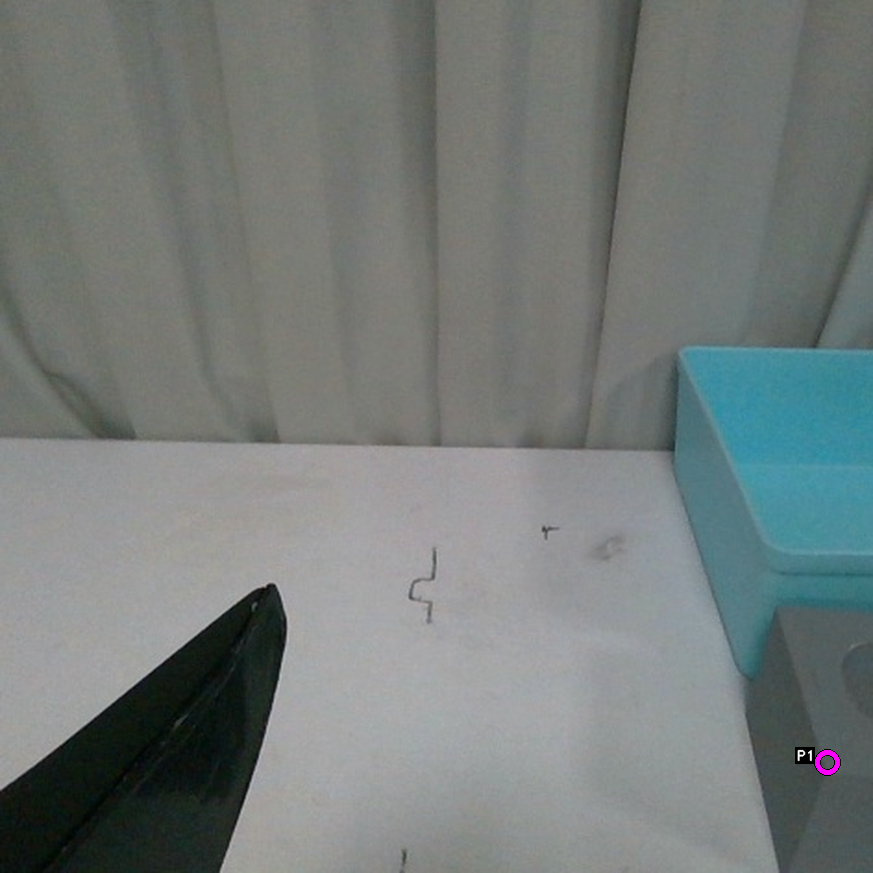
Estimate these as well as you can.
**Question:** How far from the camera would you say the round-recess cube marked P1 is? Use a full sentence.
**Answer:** The distance between the lens and the round-recess cube marked P1 is 27.7 centimetres.

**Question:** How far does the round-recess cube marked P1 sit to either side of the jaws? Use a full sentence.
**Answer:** The left/right displacement of the round-recess cube marked P1 relative to the tool tip is 11.4 centimetres to the right.

